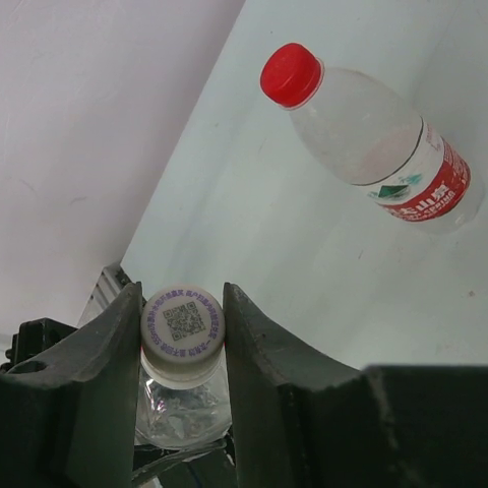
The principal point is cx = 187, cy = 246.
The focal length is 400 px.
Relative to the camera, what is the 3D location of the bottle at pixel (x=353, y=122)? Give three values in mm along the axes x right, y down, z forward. (99, -74, 236)
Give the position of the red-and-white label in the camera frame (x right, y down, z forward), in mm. (170, -42, 278)
